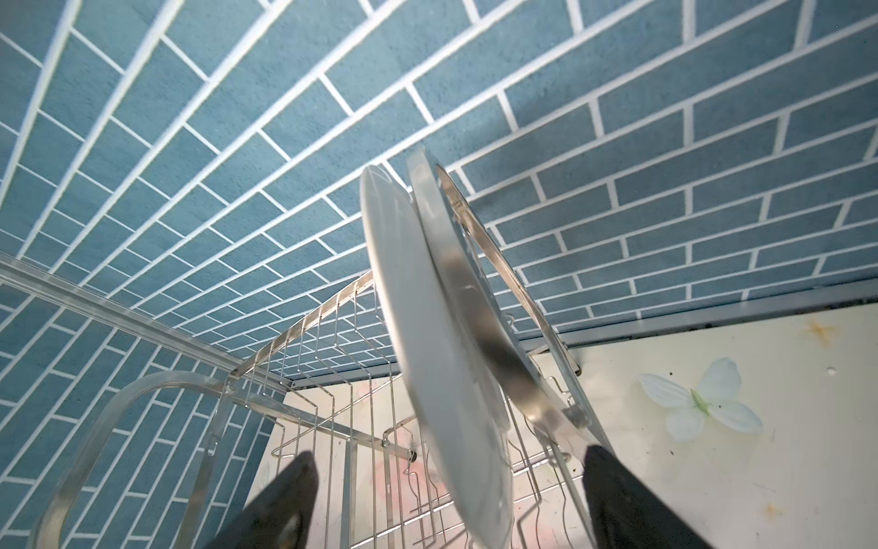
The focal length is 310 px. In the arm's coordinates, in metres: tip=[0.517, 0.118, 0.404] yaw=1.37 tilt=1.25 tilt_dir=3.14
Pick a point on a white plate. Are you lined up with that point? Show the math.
White plate: at (468, 441)
Going straight down, the gripper lands at: (445, 460)
Error right in the image ≈ 0.010 m
Error up in the image ≈ 0.002 m
Image right, in the arm's axes = (cos(yaw), sin(yaw)) = (cos(1.37), sin(1.37)) = (0.199, 0.980)
Image up, in the arm's axes = (-sin(yaw), cos(yaw)) = (-0.980, 0.199)
Move = error right × image right + error up × image up = 0.010 × (0.199, 0.980) + 0.002 × (-0.980, 0.199) = (0.000, 0.010) m
New position = tip + move = (0.517, 0.118) + (0.000, 0.010) = (0.517, 0.128) m
Length of the move = √(0.000² + 0.010²) = 0.010 m
Lined up (within 0.02 m)? 0.010 < 0.02, so yes
